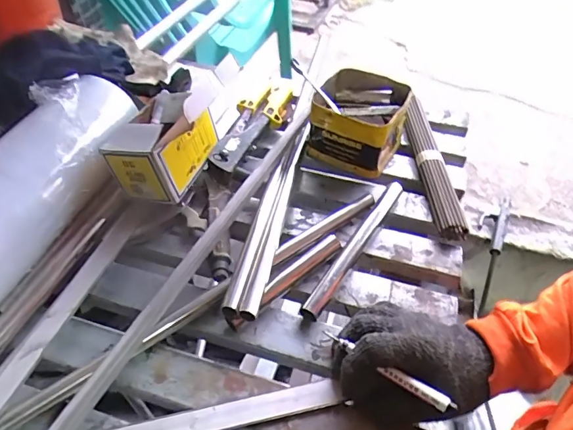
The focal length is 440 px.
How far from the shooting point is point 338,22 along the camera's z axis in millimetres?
2596

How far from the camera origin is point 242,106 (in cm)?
67.8

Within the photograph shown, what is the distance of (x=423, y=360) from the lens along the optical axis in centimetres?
38.1

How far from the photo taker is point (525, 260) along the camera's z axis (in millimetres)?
1203

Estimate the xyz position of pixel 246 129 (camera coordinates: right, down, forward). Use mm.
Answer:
(-58, -124, 639)

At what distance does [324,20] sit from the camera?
2.499m

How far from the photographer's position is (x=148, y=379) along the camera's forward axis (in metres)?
0.422

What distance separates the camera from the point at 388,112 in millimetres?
625

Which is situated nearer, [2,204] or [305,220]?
[2,204]

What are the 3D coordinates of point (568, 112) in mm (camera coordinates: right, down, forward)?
(1134, -412, 1771)

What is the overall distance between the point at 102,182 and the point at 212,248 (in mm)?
159

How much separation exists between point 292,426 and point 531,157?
1585mm

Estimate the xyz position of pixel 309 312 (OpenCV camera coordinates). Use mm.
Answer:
(24, 102, 460)

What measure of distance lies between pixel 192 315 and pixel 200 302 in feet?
0.055

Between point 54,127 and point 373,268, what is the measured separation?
0.403m

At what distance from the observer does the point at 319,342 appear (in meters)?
0.456

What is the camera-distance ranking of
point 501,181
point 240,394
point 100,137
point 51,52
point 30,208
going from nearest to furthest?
point 240,394, point 30,208, point 100,137, point 51,52, point 501,181

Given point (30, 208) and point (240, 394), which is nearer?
point (240, 394)

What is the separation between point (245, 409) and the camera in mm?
401

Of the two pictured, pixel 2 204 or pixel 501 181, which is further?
pixel 501 181

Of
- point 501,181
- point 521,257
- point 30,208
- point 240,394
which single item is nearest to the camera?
point 240,394

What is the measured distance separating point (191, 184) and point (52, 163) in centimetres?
15.7

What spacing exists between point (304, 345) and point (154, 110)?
13.95 inches
